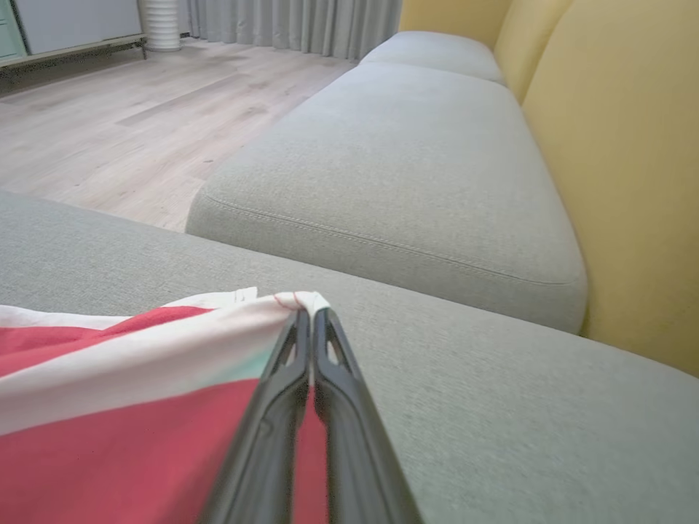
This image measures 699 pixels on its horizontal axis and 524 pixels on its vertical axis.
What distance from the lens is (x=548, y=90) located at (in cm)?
102.0

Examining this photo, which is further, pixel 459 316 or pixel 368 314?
pixel 459 316

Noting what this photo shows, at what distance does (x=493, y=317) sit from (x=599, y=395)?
99 mm

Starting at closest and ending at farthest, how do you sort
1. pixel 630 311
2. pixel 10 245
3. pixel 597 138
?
pixel 10 245 → pixel 630 311 → pixel 597 138

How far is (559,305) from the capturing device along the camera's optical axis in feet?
1.506

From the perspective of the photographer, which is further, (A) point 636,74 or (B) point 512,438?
(A) point 636,74

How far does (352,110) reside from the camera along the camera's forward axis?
762 millimetres

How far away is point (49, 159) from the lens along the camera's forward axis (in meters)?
1.218

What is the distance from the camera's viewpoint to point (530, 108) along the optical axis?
113.6 centimetres

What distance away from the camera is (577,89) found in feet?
2.686

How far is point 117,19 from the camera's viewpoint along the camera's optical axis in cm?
222.2

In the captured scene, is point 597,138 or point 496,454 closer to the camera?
point 496,454

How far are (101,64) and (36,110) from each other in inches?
39.99

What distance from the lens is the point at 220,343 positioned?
0.538 ft

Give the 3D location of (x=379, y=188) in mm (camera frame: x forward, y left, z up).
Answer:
(512, -40, 100)

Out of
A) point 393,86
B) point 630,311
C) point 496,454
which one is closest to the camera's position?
point 496,454

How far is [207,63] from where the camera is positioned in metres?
2.612

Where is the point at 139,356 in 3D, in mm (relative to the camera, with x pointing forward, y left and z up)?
(162, 103, -46)

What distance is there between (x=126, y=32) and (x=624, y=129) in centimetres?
290.4

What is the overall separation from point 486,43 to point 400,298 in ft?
7.914

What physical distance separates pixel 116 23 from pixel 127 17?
11.5 centimetres

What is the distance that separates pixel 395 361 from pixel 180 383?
0.484ft

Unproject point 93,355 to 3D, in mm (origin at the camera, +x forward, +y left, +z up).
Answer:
(160, 127, -46)
